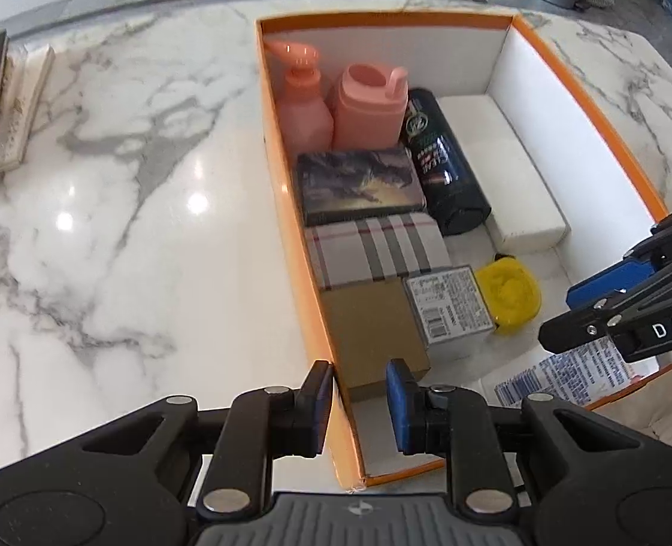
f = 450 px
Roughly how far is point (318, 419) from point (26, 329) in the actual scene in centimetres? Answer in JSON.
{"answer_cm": 28.8}
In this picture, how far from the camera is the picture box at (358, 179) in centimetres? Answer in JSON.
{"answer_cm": 31.7}
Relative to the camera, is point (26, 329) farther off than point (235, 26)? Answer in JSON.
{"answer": false}
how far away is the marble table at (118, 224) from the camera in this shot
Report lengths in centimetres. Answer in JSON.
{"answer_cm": 32.6}
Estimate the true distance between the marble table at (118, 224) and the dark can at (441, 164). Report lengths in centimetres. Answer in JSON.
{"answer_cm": 25.5}
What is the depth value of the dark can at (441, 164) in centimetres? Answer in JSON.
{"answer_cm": 31.2}
